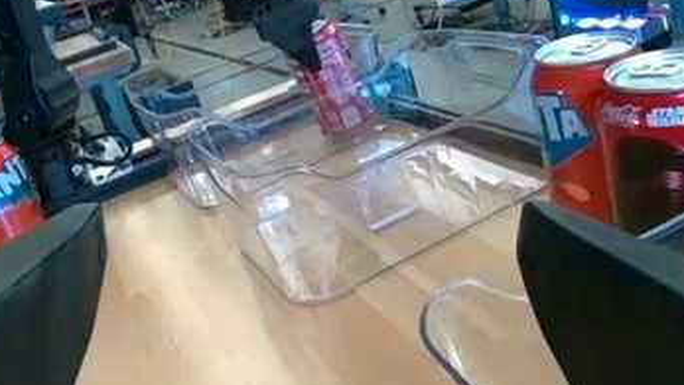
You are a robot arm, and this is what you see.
the spot at pixel (x=631, y=220) z-depth (mm)	351
sensor-to-spot at pixel (x=594, y=208) distance (mm)	401
Distance (the spot at pixel (x=594, y=208), the spot at pixel (x=414, y=271)) (mm)	120
measured distance the spot at pixel (x=434, y=190) to the spot at pixel (x=631, y=220) (mm)	211
range to the spot at pixel (x=414, y=271) (mm)	453
the spot at pixel (x=416, y=64) compared to the spot at pixel (x=667, y=312), nearer	spot at pixel (x=667, y=312)
which nearer the spot at pixel (x=434, y=190) vs the spot at pixel (x=466, y=301)	spot at pixel (x=466, y=301)
